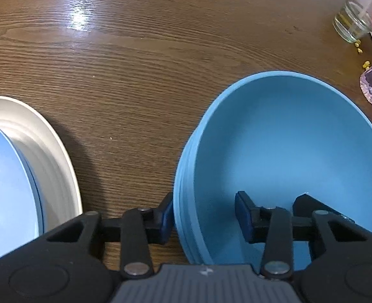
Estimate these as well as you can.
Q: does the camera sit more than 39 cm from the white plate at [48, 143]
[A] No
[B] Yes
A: A
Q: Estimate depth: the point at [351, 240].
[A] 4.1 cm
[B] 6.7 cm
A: B
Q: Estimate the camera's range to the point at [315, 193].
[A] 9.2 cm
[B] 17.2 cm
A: B
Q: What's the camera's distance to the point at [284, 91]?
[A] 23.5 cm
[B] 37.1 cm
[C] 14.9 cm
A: C
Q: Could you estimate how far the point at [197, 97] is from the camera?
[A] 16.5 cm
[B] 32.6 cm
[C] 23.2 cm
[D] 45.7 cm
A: C
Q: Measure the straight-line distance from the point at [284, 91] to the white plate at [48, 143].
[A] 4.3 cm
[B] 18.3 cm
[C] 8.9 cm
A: B
